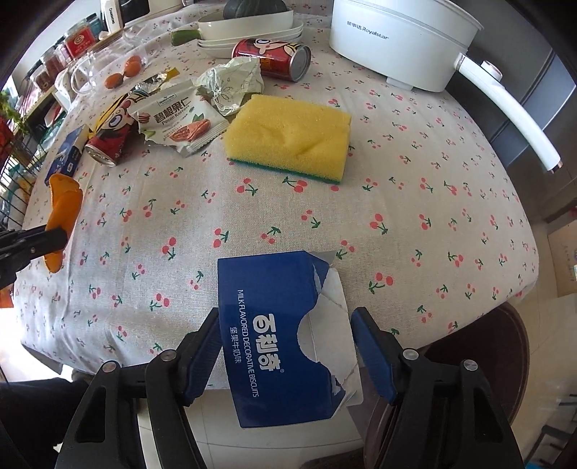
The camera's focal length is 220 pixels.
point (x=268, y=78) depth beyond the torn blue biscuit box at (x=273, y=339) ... 11.4cm.
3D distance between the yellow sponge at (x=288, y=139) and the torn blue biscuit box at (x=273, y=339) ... 12.4cm.
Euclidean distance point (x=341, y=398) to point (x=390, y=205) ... 13.6cm.
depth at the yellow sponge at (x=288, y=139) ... 13.7cm.
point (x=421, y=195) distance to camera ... 16.2cm.
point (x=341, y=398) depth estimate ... 8.9cm.
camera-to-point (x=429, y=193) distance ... 16.3cm.
